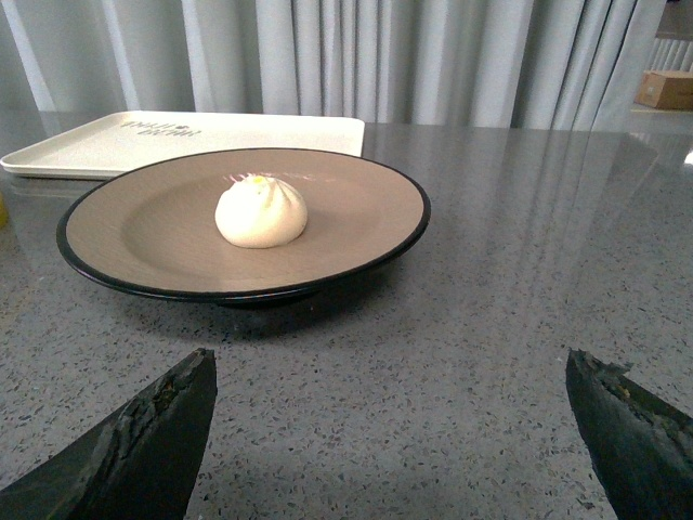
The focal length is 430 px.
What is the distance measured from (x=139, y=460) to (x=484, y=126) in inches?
28.69

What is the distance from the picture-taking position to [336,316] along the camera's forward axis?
250 millimetres

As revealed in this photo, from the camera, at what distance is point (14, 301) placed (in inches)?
10.23

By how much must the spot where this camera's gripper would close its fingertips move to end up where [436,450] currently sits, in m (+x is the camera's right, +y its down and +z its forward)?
(0.029, 0.053, 0.075)

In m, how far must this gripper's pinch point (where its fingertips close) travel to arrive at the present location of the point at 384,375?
0.115

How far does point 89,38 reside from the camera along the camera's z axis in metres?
0.699

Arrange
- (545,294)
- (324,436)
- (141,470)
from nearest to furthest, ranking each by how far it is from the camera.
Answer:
(141,470), (324,436), (545,294)

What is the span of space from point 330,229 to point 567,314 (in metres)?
0.158

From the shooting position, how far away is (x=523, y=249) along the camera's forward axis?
1.075ft

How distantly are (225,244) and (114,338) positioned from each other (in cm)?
8.5

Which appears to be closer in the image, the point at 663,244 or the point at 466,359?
the point at 466,359

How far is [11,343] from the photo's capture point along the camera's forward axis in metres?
0.227

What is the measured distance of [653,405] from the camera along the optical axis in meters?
0.078

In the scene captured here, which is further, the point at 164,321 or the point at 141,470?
the point at 164,321

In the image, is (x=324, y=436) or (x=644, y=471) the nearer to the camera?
(x=644, y=471)

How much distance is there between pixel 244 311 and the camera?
254 millimetres

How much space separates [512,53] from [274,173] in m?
0.468

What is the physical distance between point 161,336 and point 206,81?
0.555 m

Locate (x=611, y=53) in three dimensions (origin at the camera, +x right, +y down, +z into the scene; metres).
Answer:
(0.378, -0.303, 0.610)

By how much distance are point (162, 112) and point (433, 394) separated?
67.5 centimetres

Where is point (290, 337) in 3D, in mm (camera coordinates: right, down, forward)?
(-31, 39, 234)

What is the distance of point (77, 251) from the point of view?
21.1cm

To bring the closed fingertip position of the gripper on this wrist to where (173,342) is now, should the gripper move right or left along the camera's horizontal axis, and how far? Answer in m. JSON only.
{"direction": "left", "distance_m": 0.100}

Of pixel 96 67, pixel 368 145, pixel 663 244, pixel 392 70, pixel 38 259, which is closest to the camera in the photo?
pixel 38 259

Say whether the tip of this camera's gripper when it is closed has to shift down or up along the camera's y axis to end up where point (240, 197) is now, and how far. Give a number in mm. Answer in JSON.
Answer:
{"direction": "up", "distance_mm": 64}

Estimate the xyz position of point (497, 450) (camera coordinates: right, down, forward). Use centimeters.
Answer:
(6.2, 7.6, 17.6)

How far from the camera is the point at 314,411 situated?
0.627 feet
